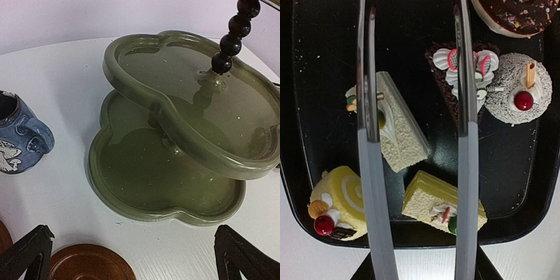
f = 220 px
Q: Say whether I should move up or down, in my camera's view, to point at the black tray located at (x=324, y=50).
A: up
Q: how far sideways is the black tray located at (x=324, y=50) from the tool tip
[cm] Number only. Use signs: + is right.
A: -8.1
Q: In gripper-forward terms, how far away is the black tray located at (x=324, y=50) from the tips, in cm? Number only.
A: 10.9
